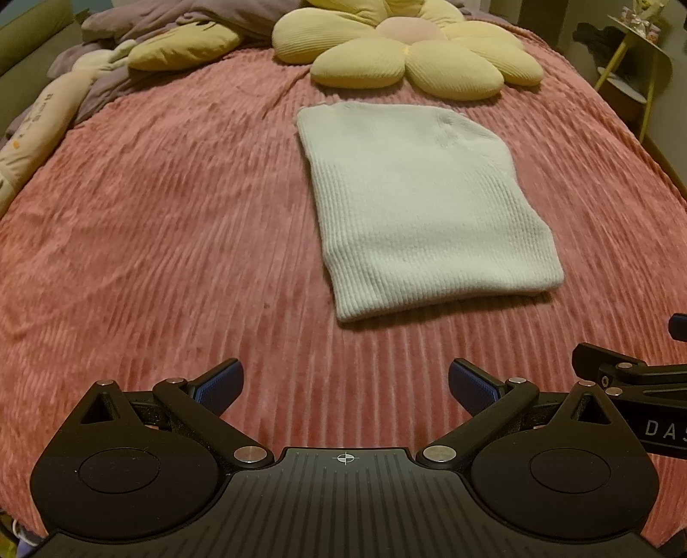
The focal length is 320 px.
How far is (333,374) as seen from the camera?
0.760 feet

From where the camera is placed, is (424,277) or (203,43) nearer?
(424,277)

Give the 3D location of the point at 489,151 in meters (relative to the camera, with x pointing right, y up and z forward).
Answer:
(0.155, 0.140, 0.297)

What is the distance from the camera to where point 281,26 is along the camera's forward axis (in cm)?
47.8

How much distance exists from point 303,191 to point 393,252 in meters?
0.14

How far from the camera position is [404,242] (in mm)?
242

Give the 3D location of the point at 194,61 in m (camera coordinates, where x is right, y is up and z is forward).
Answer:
(-0.340, 0.505, 0.544)

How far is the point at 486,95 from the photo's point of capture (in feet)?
1.30

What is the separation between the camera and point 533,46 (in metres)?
0.60

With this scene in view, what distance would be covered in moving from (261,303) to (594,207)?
15.57 inches

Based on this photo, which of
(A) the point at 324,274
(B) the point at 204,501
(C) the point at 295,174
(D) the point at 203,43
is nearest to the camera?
(B) the point at 204,501

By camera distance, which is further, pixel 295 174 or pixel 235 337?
pixel 295 174

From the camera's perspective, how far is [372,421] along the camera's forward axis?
0.21 meters

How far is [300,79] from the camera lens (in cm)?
48.2

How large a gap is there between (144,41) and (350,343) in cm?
87.2

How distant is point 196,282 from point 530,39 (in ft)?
3.57

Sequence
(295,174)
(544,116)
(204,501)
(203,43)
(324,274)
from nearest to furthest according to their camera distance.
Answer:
(204,501)
(324,274)
(295,174)
(544,116)
(203,43)

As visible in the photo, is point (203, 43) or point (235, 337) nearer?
point (235, 337)

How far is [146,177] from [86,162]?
223 mm

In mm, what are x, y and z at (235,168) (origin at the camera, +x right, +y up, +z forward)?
(-134, 142, 366)

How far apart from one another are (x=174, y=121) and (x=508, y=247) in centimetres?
52.8

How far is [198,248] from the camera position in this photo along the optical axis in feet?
1.01

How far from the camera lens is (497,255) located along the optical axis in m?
0.25
